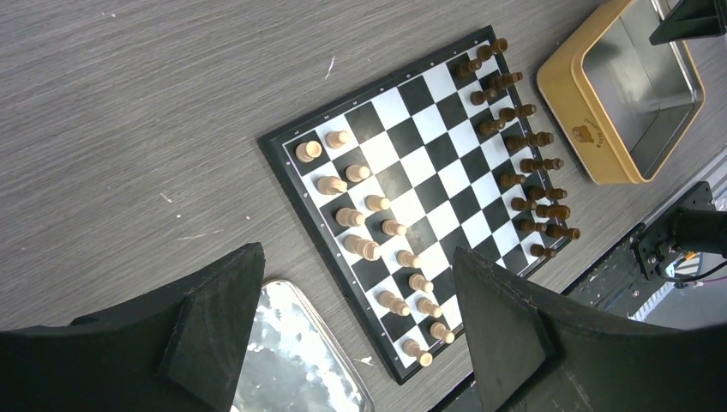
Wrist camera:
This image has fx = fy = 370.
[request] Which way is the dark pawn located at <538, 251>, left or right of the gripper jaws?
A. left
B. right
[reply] B
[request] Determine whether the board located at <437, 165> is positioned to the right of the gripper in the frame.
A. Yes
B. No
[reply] A
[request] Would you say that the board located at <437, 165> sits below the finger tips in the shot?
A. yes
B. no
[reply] B
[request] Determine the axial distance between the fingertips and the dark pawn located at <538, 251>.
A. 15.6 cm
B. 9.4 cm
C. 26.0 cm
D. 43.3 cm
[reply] A
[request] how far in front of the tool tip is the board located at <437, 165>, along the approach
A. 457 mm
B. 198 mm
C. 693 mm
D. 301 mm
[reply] B
